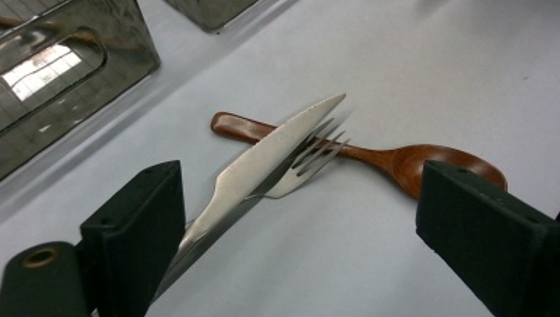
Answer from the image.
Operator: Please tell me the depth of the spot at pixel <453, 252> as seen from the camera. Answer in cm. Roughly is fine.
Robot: around 9 cm
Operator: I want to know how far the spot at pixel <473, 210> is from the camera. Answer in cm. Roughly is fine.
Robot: around 8 cm
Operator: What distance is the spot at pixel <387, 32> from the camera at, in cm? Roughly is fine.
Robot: around 26 cm
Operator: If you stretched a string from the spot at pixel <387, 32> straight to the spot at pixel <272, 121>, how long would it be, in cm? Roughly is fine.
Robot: around 13 cm
